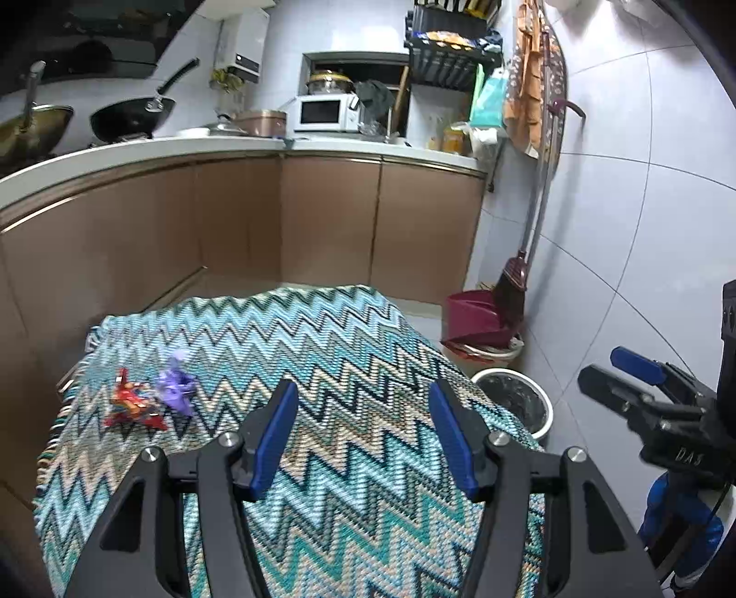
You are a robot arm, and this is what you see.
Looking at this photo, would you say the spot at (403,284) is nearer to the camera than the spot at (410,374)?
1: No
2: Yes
1: No
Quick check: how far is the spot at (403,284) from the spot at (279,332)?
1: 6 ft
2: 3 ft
2: 3 ft
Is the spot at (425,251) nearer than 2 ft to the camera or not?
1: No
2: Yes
1: No
